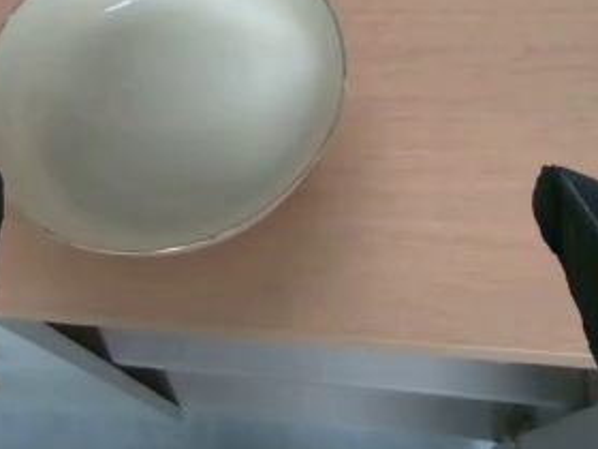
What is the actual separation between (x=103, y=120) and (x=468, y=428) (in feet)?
2.221

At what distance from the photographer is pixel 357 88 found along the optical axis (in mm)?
276

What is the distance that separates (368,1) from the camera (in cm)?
29.5

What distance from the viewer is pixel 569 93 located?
274 millimetres

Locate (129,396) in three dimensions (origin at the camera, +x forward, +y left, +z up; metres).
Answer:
(0.693, 0.171, -0.172)

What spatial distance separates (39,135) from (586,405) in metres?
0.426

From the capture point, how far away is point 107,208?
255 mm

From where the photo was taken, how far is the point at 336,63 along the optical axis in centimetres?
25.9

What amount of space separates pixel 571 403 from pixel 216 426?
1.795 ft

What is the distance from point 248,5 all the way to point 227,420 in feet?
2.583

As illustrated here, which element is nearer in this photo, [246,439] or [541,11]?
[541,11]

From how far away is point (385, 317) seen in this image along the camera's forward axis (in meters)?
0.239

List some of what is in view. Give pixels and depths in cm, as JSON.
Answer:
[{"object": "shallow bowl", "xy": [163, 93], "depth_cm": 27.7}]

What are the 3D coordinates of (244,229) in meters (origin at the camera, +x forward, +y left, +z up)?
(0.252, 0.020, -0.002)

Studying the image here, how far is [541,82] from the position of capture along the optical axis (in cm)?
27.6

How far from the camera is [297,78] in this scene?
0.274m
